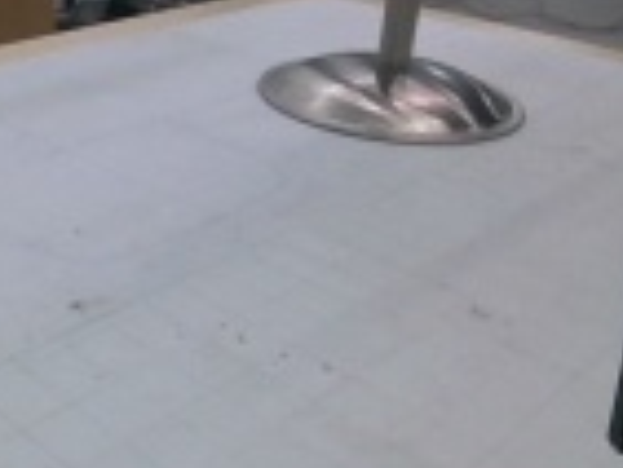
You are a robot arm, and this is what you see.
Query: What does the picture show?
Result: A shiny, rounded metal piece with a metal handle or rod rising from it is on a pale surface with faint lines and small dark specks.
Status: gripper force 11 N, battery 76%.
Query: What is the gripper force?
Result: 11 N
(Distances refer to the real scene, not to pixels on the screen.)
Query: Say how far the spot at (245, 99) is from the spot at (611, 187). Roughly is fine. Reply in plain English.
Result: A straight line from the spot at (245, 99) to the spot at (611, 187) would be 0.20 m long.
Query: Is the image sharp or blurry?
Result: Blurry and low resolution
